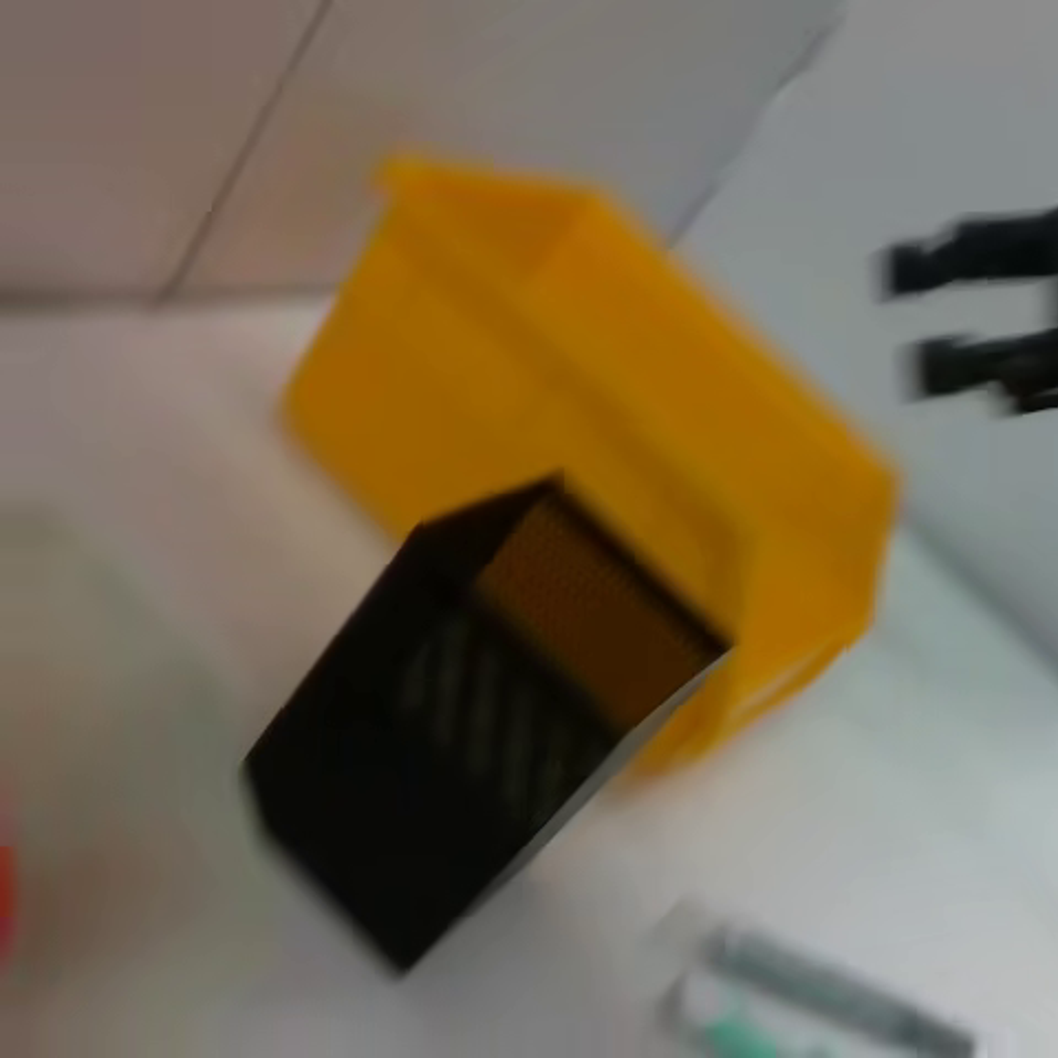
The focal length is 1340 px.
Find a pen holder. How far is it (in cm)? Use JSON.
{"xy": [466, 706], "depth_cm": 32.6}
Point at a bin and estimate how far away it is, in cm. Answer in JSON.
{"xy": [598, 375], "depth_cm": 43.3}
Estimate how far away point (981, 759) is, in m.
0.677
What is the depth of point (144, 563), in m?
0.416
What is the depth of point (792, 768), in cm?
56.3
